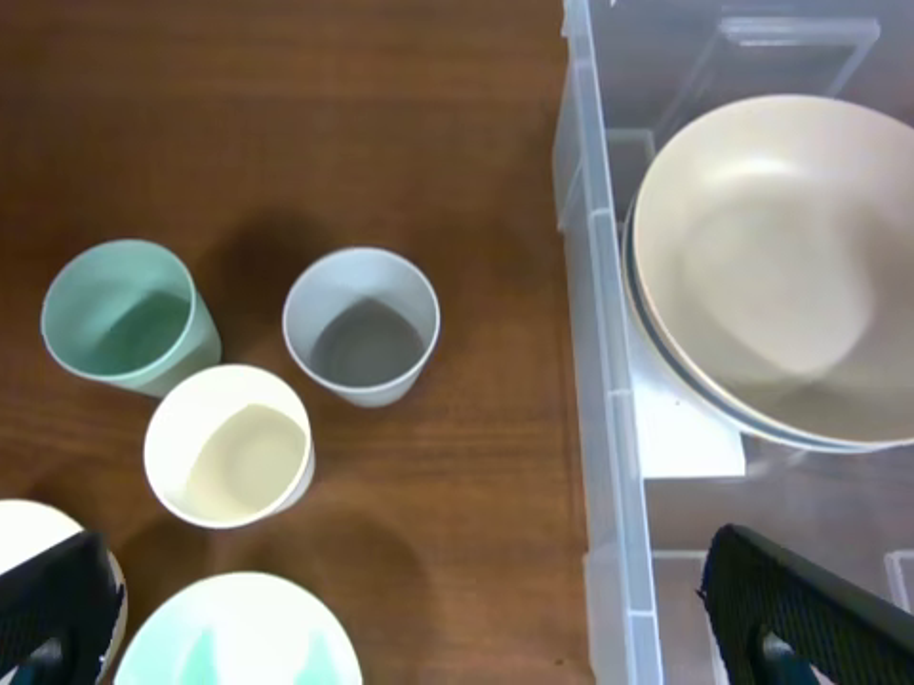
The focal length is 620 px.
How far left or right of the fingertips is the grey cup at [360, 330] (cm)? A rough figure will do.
Left 4 cm
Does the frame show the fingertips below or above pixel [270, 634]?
Above
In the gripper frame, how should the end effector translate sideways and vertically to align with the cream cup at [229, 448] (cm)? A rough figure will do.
Left 11 cm, down 14 cm
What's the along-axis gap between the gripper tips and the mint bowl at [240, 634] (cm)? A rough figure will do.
16 cm
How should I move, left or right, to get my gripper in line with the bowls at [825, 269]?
Right
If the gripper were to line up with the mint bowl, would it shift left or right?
Left
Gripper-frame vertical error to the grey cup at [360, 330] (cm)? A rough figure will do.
Down 9 cm
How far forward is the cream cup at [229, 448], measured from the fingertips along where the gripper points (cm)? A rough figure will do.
23 cm
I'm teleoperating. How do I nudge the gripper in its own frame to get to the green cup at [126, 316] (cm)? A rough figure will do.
Left 17 cm, down 8 cm, forward 27 cm
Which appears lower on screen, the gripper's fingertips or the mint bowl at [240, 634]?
The mint bowl at [240, 634]
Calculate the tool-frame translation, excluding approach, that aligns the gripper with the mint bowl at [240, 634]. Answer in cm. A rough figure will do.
Left 10 cm, down 22 cm
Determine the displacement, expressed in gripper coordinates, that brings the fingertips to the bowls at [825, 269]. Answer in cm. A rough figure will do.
Right 25 cm, down 5 cm, forward 29 cm
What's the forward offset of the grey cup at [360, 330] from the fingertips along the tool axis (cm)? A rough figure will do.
28 cm
